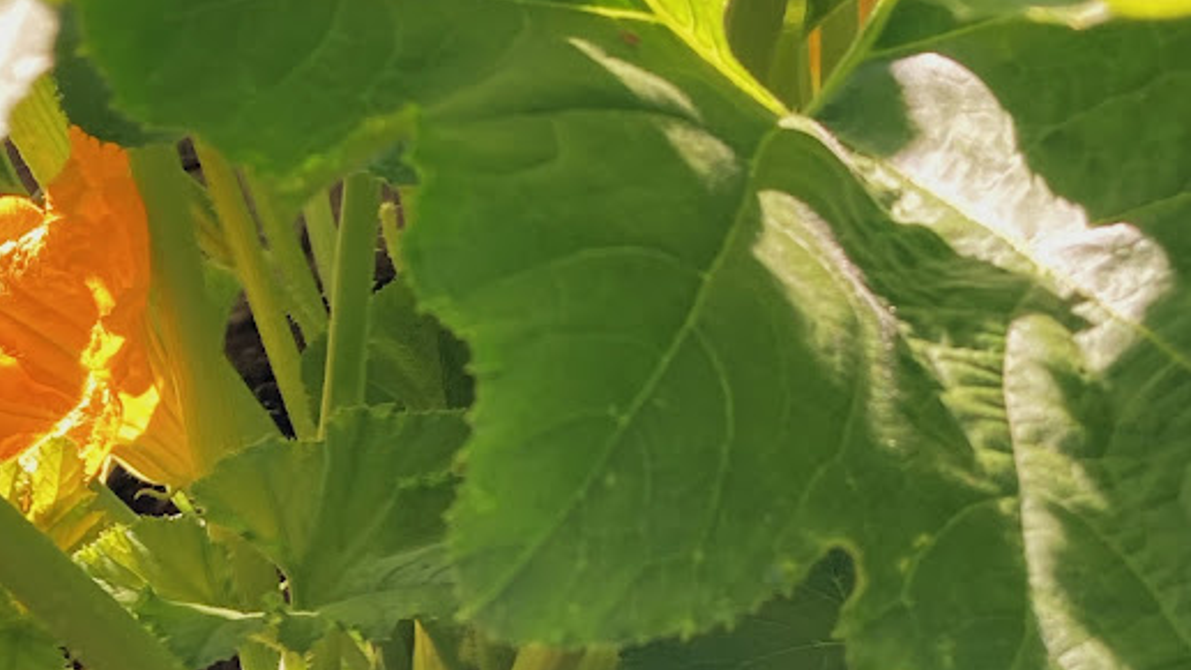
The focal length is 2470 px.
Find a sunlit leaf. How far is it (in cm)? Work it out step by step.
Position in the image: (351, 514)
Edge pixels: (194, 486), (443, 530)
Size in the image = sqrt((443 - 194)^2 + (530 - 486)^2) = 253 px
Real size ≈ 7.7 cm
Distance from the camera = focal length * real size / size in the image = 2470 * 7.7 / 253 = 75.2 cm
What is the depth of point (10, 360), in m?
0.778
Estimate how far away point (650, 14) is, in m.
0.625
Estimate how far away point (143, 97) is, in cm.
58.0
